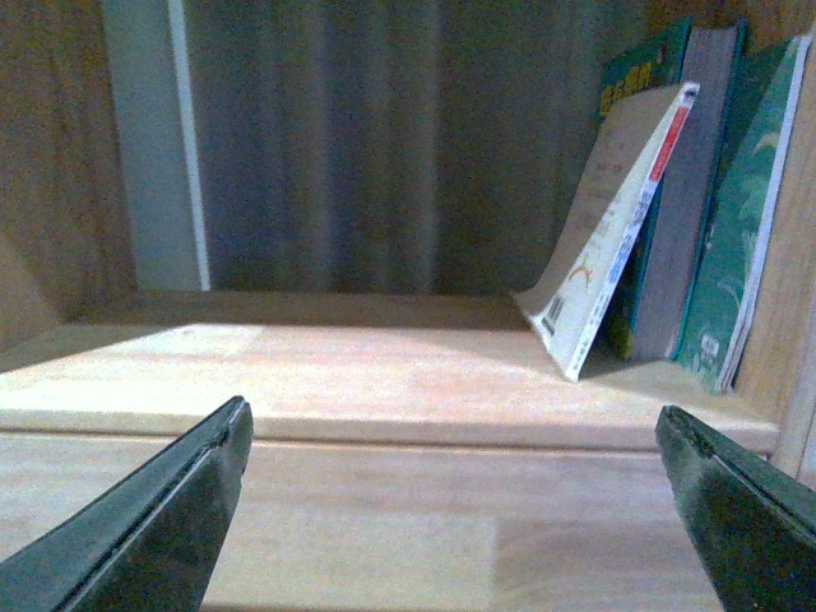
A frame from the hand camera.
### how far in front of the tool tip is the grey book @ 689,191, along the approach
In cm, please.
Looks like 28.5 cm.

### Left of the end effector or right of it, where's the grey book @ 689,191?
Looks like right.

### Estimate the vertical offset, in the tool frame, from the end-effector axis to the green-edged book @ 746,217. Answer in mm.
It's 41 mm down in the gripper's frame.

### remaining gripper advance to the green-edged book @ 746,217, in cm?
Roughly 23.6 cm.

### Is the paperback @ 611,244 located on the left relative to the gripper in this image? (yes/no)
no

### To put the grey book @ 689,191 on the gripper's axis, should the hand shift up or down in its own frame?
The gripper should go down.

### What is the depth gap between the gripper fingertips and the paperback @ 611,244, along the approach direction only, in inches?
It's 10.0 in.

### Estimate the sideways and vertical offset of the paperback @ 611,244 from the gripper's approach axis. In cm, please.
You'd move 13.5 cm right and 6.7 cm down.

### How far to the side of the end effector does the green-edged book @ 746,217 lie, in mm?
Approximately 212 mm right.

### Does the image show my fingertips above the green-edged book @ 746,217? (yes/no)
No.

